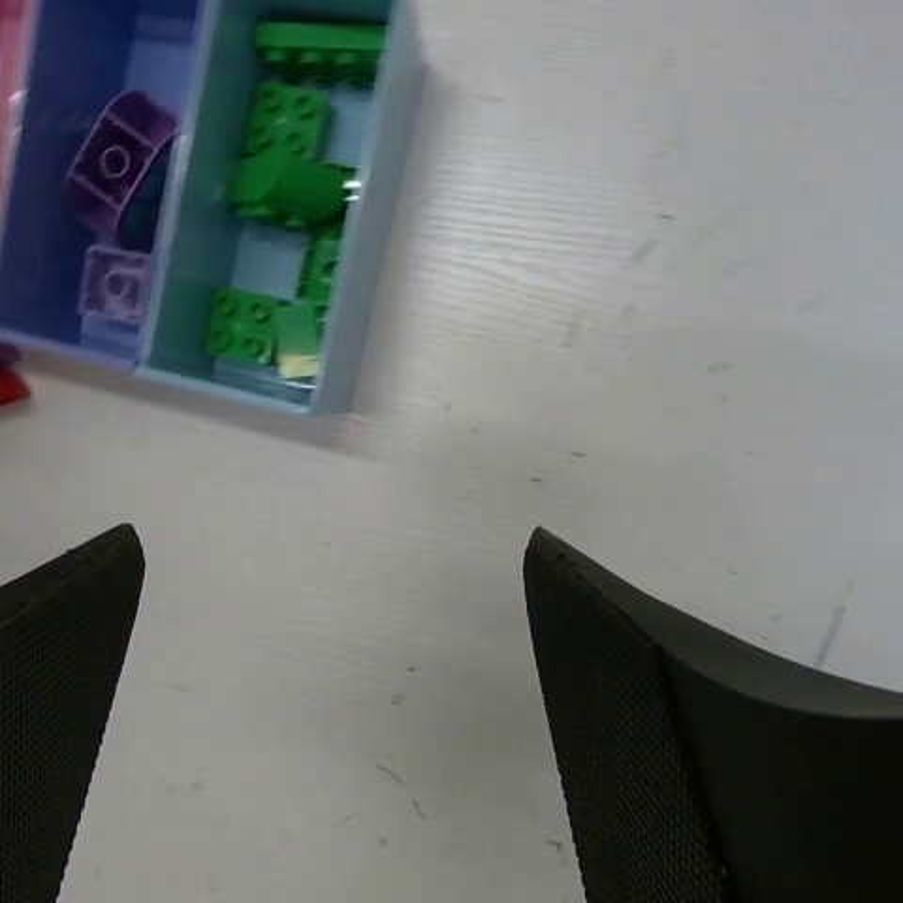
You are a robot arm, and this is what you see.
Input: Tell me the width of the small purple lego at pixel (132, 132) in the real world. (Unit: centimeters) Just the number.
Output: 3.1
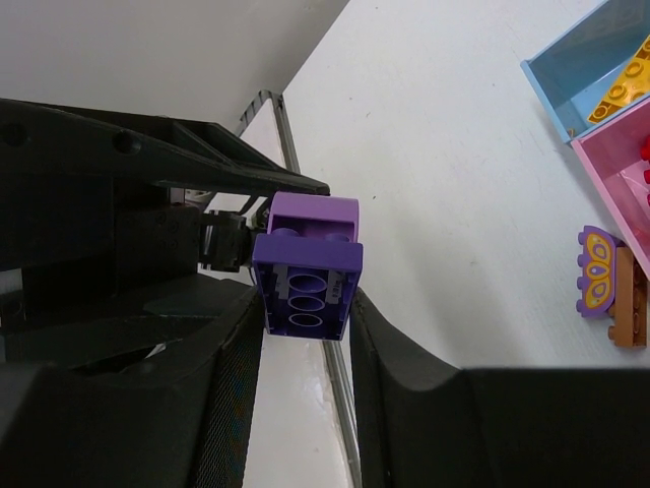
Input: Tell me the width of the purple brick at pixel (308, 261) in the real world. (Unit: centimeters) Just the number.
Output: 3.0
